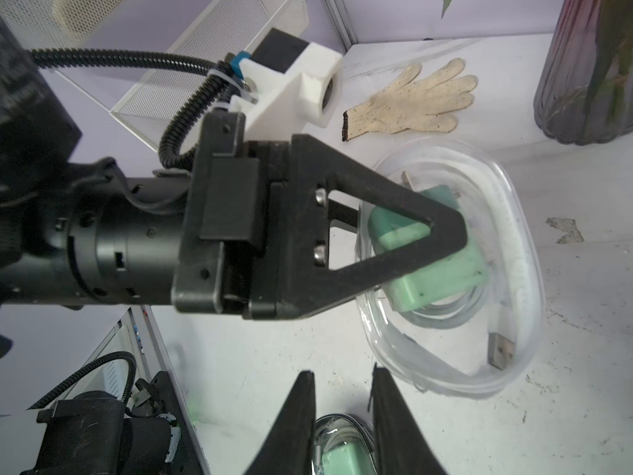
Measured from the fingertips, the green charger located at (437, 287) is 54 millimeters away.
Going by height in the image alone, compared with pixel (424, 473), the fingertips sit higher.
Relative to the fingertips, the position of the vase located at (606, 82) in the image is higher.
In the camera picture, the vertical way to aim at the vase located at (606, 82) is up.
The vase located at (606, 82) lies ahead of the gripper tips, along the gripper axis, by 216 millimeters.
